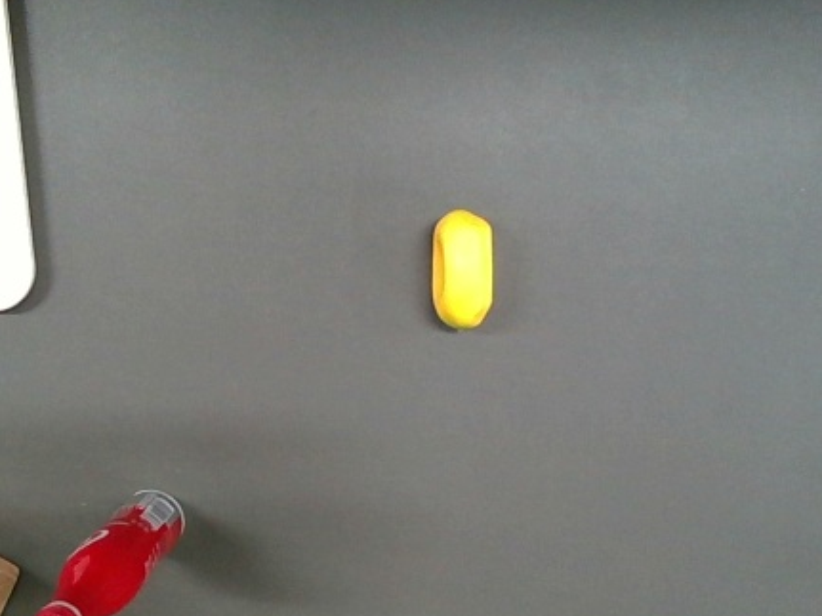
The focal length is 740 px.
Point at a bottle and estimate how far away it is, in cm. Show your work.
Pixel: (107, 571)
Endpoints: (76, 549), (128, 601)
Size in pixels = √((128 - 76)² + (601 - 549)²) = 74 px
Physical size ≈ 5.0 cm
Distance = focal length × physical size / size in pixels = 740 × 5.0 / 74 = 50.0 cm
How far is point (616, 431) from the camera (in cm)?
57.3
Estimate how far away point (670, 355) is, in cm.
55.8
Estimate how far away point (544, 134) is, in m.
0.52
